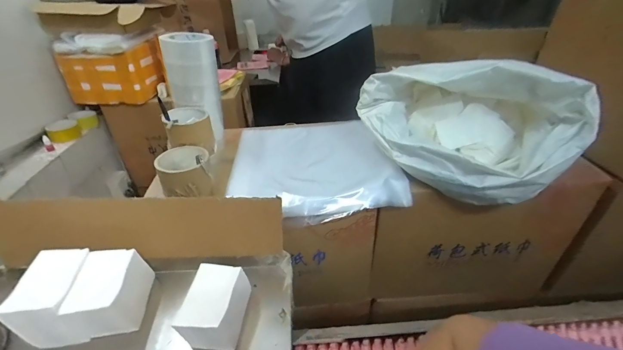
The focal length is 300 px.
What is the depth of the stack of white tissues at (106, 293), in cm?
47.2
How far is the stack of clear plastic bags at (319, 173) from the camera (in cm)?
75.9
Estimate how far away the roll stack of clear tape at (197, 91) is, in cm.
76.1
